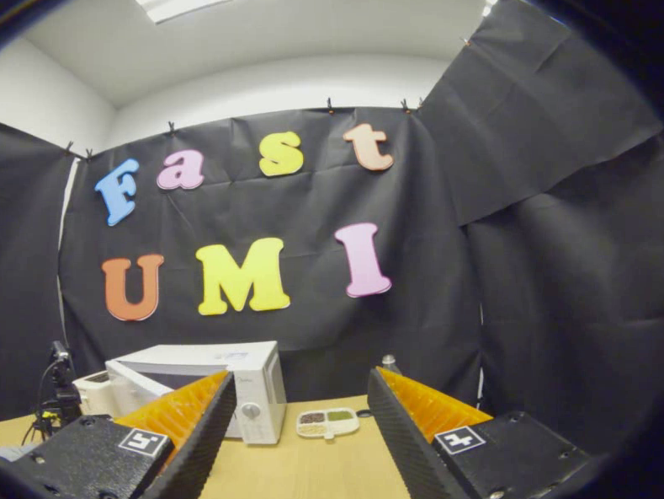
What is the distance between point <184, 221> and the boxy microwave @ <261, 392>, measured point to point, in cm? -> It's about 82.8 cm.
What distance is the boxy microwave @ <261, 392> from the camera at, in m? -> It's 0.481 m away.
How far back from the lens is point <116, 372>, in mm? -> Approximately 400 mm.
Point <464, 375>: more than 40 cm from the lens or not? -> Yes.
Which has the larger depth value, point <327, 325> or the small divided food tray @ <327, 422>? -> It would be point <327, 325>.
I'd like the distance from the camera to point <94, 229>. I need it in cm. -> About 86.9 cm.
